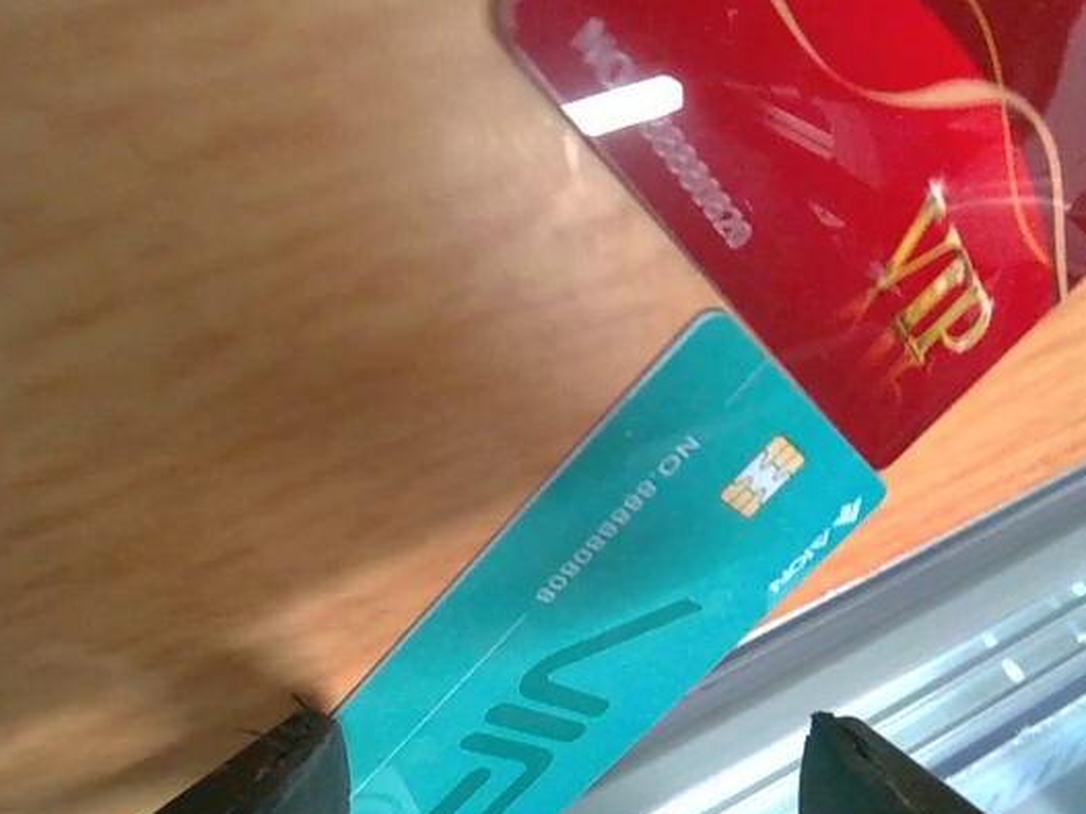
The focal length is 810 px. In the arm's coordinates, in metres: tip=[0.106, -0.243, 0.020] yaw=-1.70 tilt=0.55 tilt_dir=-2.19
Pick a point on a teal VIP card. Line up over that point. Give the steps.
Teal VIP card: at (711, 489)
Going straight down, the gripper lands at: (518, 664)
Offset right in the picture ≈ 0.027 m
Offset up in the picture ≈ 0.020 m
Picture right, in the arm's axes = (cos(yaw), sin(yaw)) = (cos(-1.70), sin(-1.70)) = (-0.129, -0.992)
Picture up, in the arm's axes = (-sin(yaw), cos(yaw)) = (0.992, -0.129)
Move = offset right × picture right + offset up × picture up = 0.027 × (-0.129, -0.992) + 0.020 × (0.992, -0.129) = (0.016, -0.029) m
Target = tip + move = (0.106, -0.243) + (0.016, -0.029) = (0.122, -0.272) m
Distance to move = √(0.016² + (-0.029)²) = 0.033 m
Already lined up (within 0.02 m)? 0.033 ≥ 0.02, so no
